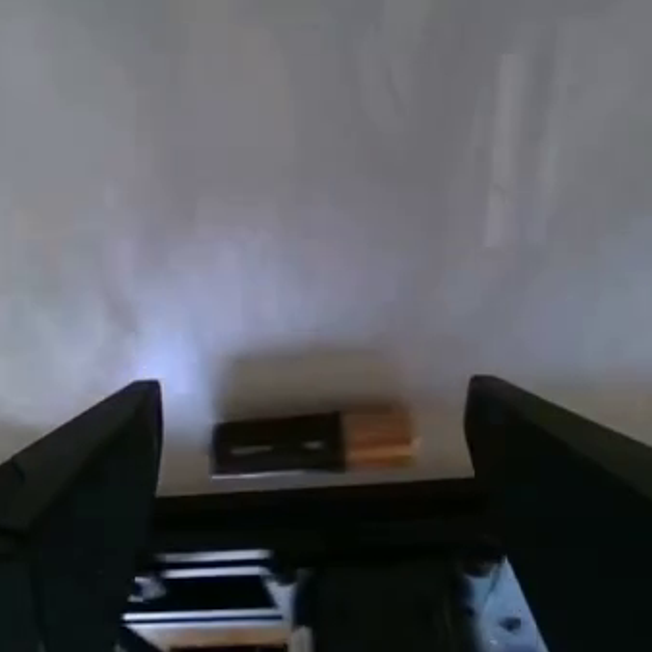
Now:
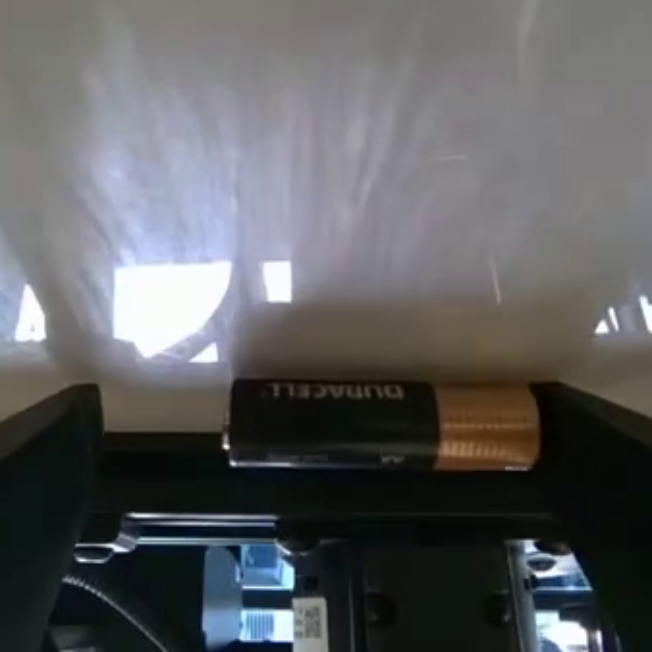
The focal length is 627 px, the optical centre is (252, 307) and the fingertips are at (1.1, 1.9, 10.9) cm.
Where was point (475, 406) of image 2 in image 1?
[369, 424]
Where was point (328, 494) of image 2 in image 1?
[297, 523]
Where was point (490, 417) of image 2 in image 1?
[379, 430]
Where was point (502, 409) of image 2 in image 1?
[386, 424]
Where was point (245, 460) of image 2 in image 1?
[224, 473]
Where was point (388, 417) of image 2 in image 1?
[314, 436]
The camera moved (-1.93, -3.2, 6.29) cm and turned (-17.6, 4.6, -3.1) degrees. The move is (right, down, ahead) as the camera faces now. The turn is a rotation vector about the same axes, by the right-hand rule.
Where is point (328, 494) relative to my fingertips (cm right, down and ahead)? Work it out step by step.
Match in image 1: (297, 523)
Lens distortion: small
With the camera's turn undone = (297, 523) rotated by (17.6, -4.6, 3.1) degrees = (239, 323)
Shift in y = 323 − 494 = -171 px
Pixels from centre = 323 − 307 = 16 px
Depth = (focal length × move down − pixels from centre × move ahead) / shift = (627 × (-3.2) − 16 × 6.29) / (-171) = (-2006.4 − 100.64) / (-171) = -2107.04 / (-171) = 12.3 cm
Right of the camera = (x − centre x) × depth / focal length = (328 − 252) × 12.3 / 627 = 1.5 cm
Down from the camera = (y − centre y) × depth / focal length = (494 − 307) × 12.3 / 627 = 3.7 cm
Offset = (right, down, depth) − fingertips = (1.5, 3.7, 12.3) − (1.1, 1.9, 10.9) = (0.4, 1.8, 1.4) cm
If I closed now, would that point be between the fingertips? no
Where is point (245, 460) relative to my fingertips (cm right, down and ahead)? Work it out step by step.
Match in image 1: (224, 473)
Lens distortion: small
With the camera's turn undone = (224, 473) rotated by (17.6, -4.6, 3.1) degrees = (171, 274)
Shift in y = 274 − 460 = -186 px
Pixels from centre = 274 − 307 = -33 px
Depth = (focal length × move down − pixels from centre × move ahead) / shift = (627 × (-3.2) − (-33) × 6.29) / (-186) = (-2006.4 − (-207.57)) / (-186) = -1798.83 / (-186) = 9.7 cm
Right of the camera = (x − centre x) × depth / focal length = (245 − 252) × 9.7 / 627 = -0.1 cm
Down from the camera = (y − centre y) × depth / focal length = (460 − 307) × 9.7 / 627 = 2.4 cm
Offset = (right, down, depth) − fingertips = (-0.1, 2.4, 9.7) − (1.1, 1.9, 10.9) = (-1.2, 0.5, -1.2) cm
If I closed now, would that point be between the fingertips? yes
